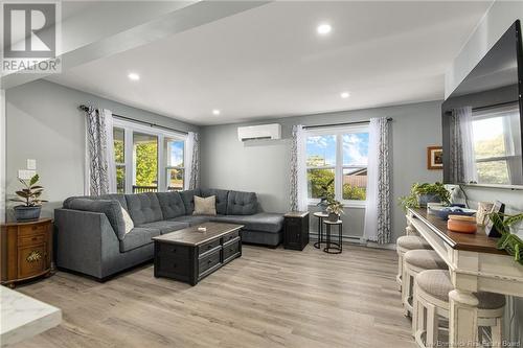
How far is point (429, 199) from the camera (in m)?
2.525
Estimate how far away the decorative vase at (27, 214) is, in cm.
278.9
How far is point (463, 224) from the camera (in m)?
1.449
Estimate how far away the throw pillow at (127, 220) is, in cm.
343.6
